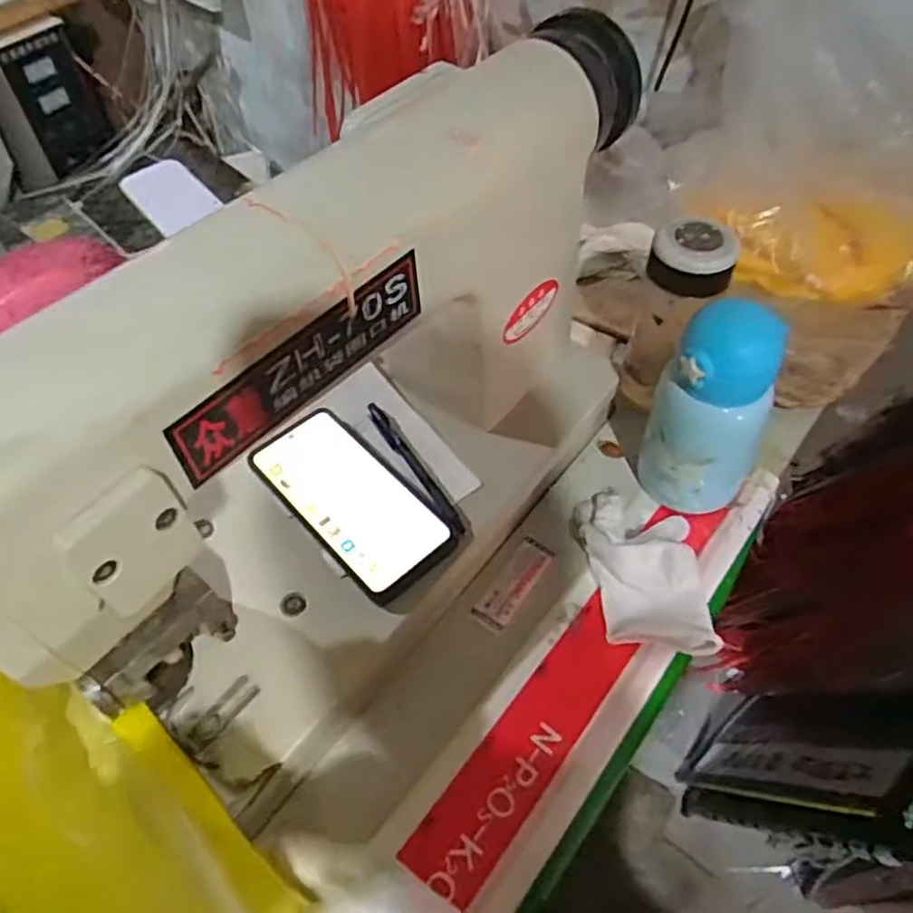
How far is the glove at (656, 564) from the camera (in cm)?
53.8
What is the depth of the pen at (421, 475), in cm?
54.6
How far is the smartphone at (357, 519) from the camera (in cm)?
52.4
